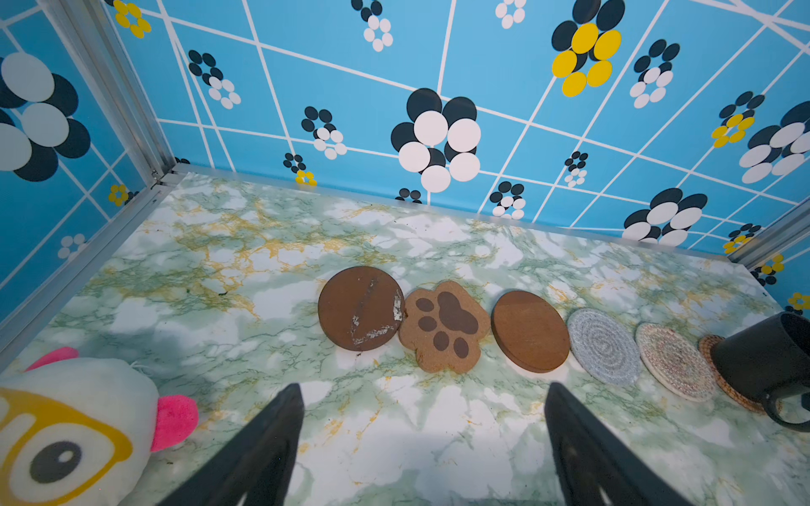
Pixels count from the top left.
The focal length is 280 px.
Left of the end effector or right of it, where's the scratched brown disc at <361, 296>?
Going by the photo, left.
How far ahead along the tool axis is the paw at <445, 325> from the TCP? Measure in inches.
Looks like 9 in.
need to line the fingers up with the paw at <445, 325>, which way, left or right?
Right, no doubt.
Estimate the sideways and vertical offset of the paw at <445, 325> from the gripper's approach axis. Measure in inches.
The in-plane displacement from the gripper axis to the paw at <445, 325> amounts to 1 in to the right and 7 in down.
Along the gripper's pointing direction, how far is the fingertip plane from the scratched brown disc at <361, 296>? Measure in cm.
25 cm ahead.
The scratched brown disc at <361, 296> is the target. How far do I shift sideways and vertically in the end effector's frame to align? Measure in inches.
It's 3 in to the left and 6 in down in the gripper's frame.
